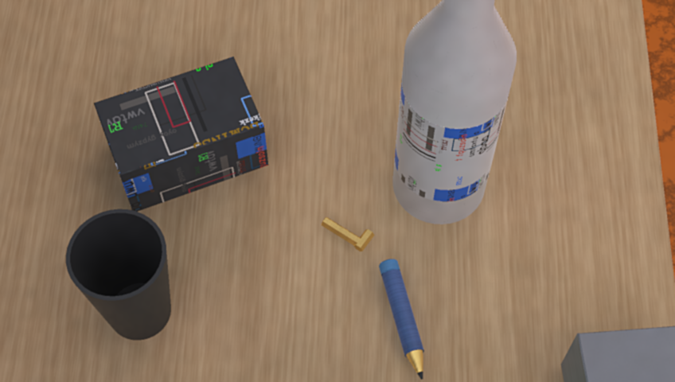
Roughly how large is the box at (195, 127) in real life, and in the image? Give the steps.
Real size ≈ 11.6 cm
Endpoints: (113, 157), (255, 107)
Apparent size = √((255 - 113)² + (157 - 107)²) = 151 px
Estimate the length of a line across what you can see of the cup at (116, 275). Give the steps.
Real size ≈ 6.5 cm
Endpoints: (72, 279), (167, 271)
Apparent size = √((167 - 72)² + (279 - 271)²) = 95 px
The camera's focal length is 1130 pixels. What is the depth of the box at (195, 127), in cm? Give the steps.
Distance = focal length × real size / apparent size = 1130 × 11.6 / 151 = 86.8 cm
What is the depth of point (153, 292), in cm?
79.1
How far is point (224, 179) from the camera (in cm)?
93.0
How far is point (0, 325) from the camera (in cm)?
87.4
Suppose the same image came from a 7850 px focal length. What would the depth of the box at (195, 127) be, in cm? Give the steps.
Distance = focal length × real size / apparent size = 7850 × 11.6 / 151 = 603.0 cm
